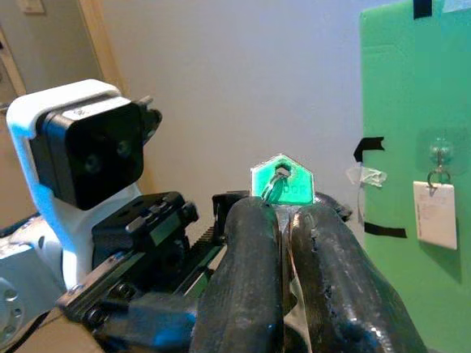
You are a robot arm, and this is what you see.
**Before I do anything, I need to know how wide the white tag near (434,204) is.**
42 millimeters wide.

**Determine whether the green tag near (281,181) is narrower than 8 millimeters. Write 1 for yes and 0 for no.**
0

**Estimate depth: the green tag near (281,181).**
The depth is 110 millimeters.

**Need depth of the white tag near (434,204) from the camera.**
The camera is 358 millimeters from the white tag near (434,204).

